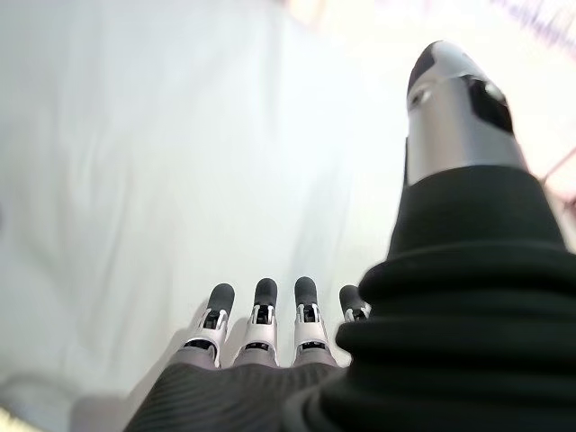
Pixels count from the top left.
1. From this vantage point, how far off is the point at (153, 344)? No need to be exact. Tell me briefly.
The distance from the camera to the point at (153, 344) is 27 cm.
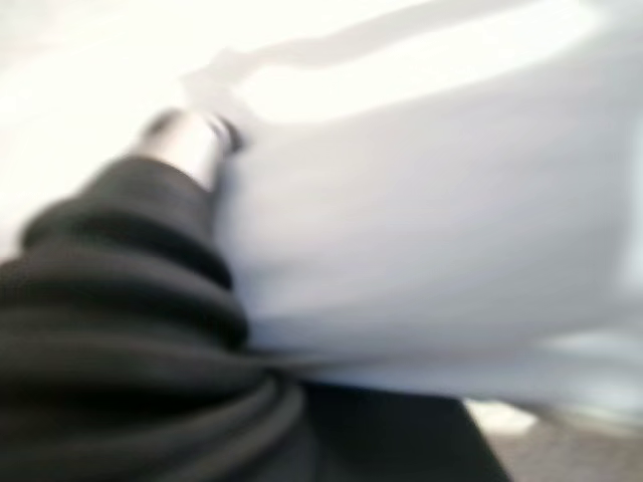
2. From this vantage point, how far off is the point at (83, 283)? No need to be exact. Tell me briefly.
The distance from the camera to the point at (83, 283) is 5 cm.
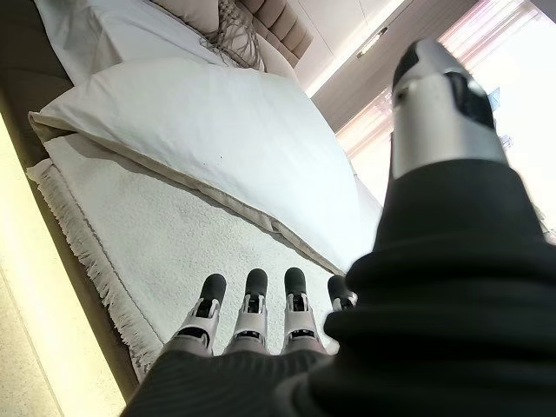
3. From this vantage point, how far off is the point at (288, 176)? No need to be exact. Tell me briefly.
The distance from the camera to the point at (288, 176) is 70 cm.
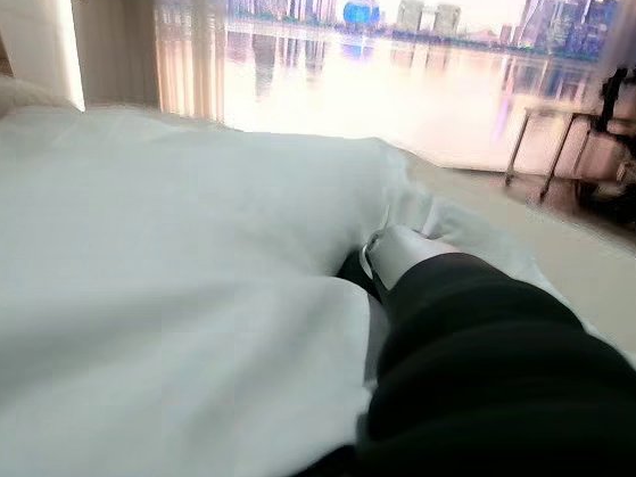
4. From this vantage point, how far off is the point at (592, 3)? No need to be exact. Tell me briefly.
The distance from the camera to the point at (592, 3) is 304 cm.
